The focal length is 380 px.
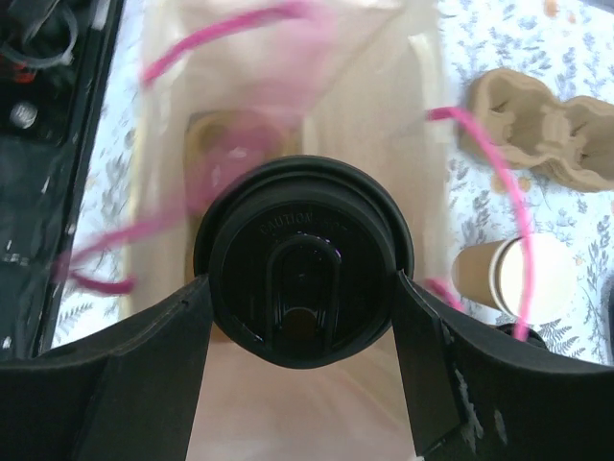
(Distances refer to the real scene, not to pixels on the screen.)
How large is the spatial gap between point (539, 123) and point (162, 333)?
478 mm

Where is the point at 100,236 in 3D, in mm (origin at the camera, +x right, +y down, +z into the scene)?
(-202, 2, 364)

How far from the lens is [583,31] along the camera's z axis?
0.524 meters

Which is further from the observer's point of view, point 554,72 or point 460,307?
point 554,72

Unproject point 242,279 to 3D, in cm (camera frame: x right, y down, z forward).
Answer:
(-2.5, 1.7, 14.3)

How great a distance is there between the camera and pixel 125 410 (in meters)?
0.075

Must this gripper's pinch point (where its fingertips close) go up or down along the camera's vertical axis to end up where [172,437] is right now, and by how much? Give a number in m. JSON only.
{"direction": "down", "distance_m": 0.035}

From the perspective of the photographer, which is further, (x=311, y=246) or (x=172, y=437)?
(x=311, y=246)

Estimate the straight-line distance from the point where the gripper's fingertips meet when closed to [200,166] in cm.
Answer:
27.6

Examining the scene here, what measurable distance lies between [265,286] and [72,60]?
0.363 metres

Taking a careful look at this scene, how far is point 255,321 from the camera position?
0.485ft

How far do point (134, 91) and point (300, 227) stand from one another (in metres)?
0.326

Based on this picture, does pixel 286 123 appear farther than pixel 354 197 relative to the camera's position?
Yes

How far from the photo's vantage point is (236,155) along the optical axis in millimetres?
393

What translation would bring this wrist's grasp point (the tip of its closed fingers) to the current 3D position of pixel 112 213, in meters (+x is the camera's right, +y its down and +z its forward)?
(-0.190, -0.040, 0.219)

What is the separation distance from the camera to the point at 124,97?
0.374 meters

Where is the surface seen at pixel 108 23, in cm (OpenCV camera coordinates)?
(-19.9, -21.2, 37.4)

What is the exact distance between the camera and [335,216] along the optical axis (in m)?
0.136

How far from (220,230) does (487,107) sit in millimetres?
383

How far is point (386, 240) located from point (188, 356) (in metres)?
0.077

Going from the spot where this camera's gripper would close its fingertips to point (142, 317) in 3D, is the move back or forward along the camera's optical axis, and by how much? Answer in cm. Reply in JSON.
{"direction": "back", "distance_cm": 5.0}

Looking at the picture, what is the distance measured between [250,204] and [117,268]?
290mm

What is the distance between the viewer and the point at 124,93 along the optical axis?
0.375m

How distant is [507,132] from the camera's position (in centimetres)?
45.6

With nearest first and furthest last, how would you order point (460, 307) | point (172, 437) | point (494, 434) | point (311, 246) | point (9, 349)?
point (494, 434) → point (172, 437) → point (311, 246) → point (9, 349) → point (460, 307)

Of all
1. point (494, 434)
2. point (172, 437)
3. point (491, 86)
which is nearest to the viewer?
point (494, 434)

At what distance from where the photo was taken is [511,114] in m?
0.455
